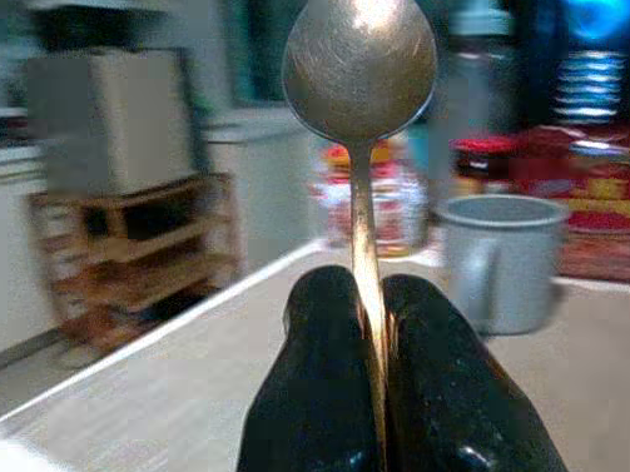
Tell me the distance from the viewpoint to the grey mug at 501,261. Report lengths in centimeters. The camera is 31.5 centimeters from the grey mug at 501,261.
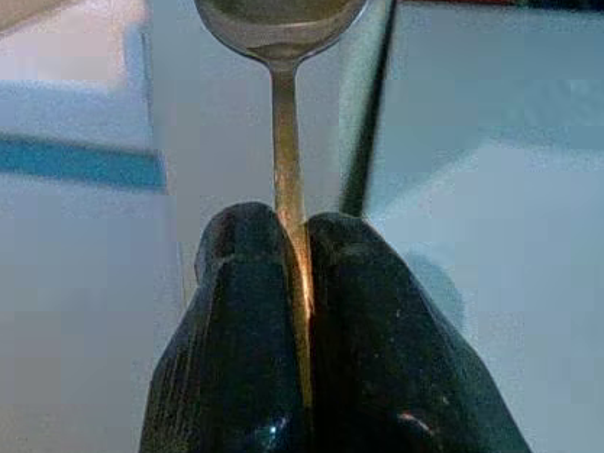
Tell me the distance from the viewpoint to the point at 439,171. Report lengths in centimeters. The camera is 38.4 centimeters from the point at 439,171.
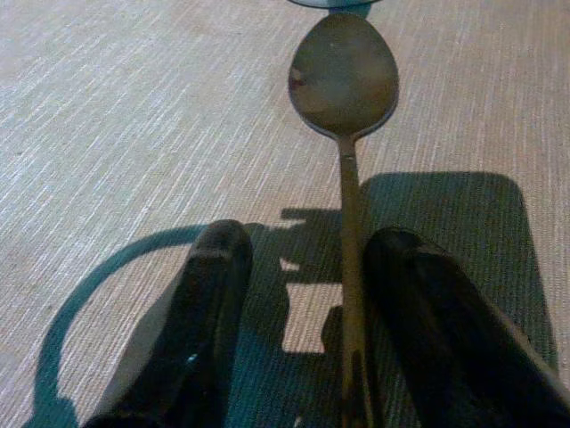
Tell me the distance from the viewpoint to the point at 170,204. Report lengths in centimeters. The camera is 12.4 centimeters from the point at 170,204.
